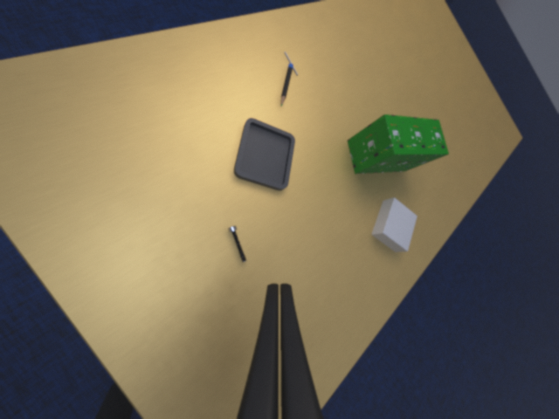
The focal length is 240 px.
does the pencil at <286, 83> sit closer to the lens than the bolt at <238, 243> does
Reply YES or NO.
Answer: NO
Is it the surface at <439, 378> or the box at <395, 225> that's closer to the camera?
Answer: the box at <395, 225>
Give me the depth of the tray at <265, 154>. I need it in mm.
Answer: 390mm
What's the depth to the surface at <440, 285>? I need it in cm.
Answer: 154cm
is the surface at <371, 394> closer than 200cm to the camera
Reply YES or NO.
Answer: YES
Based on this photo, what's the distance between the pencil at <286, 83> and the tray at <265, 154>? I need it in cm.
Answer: 15cm
